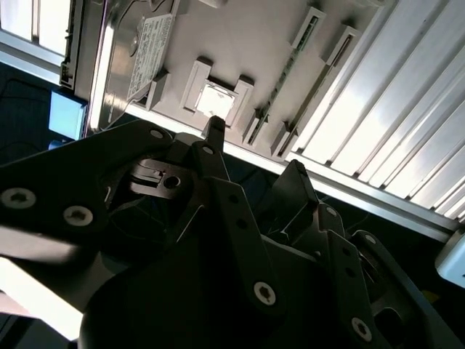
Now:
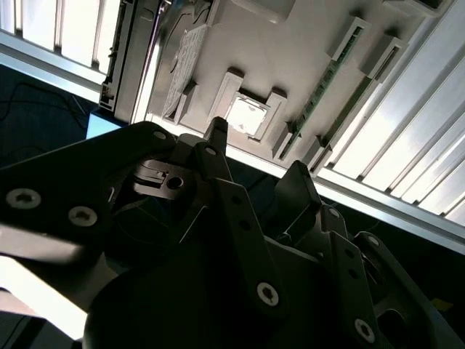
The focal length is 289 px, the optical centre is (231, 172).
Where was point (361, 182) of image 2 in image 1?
[329, 166]
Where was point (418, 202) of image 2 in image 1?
[385, 186]
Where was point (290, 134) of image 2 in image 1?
[257, 120]
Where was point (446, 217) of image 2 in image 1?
[411, 200]
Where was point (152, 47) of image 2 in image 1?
[103, 29]
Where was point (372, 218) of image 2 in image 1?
[361, 212]
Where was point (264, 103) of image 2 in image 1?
[232, 90]
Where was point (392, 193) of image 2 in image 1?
[360, 178]
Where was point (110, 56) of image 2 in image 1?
[66, 37]
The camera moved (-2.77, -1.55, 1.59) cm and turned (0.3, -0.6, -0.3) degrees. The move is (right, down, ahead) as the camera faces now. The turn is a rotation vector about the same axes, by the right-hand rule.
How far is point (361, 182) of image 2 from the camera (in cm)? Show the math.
Match in image 1: (329, 166)
Lens distortion: small
Corrected for the turn = (329, 166) rotated by (-0.3, 0.6, 0.3) degrees = (332, 168)
Shift in x = 332 - 361 = -29 px
Pixels from centre = 332 - 231 = 101 px
Depth = (focal length * move right - pixels from centre * move ahead) / shift = (289 * (-2.77) - 101 * 1.59) / (-29) = (-800.53 - 160.59) / (-29) = -961.12 / (-29) = 33.1 cm
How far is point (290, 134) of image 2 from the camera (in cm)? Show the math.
Match in image 1: (257, 120)
Lens distortion: small
Corrected for the turn = (257, 120) rotated by (-0.3, 0.6, 0.3) degrees = (260, 122)
Shift in x = 260 - 290 = -30 px
Pixels from centre = 260 - 231 = 29 px
Depth = (focal length * move right - pixels from centre * move ahead) / shift = (289 * (-2.77) - 29 * 1.59) / (-30) = (-800.53 - 46.11) / (-30) = -846.64 / (-30) = 28.2 cm
